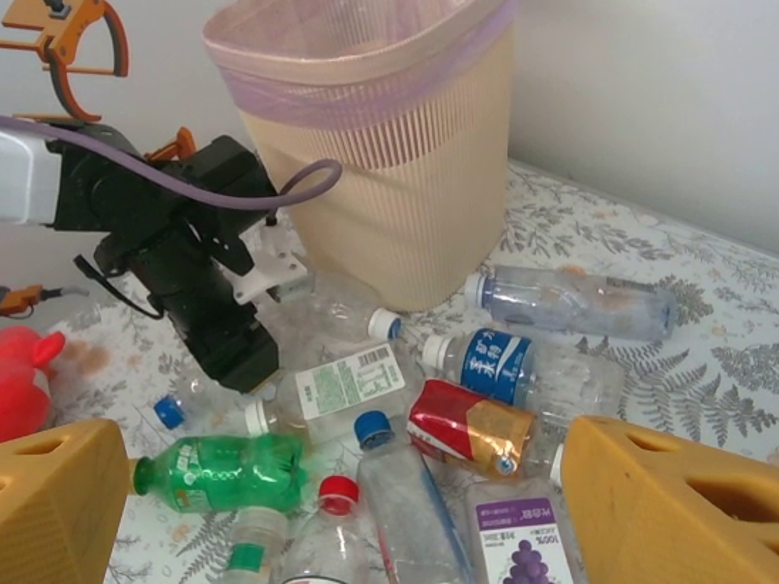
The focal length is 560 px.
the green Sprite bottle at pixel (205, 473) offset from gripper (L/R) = 11.0 cm to the left
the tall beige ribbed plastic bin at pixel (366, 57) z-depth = 38.6 cm
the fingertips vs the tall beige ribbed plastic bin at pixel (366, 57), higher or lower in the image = lower
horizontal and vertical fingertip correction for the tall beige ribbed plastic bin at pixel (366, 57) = 1.6 cm to the right; 1.5 cm up
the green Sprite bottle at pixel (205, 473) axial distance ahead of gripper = 25.1 cm
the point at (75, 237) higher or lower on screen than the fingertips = higher
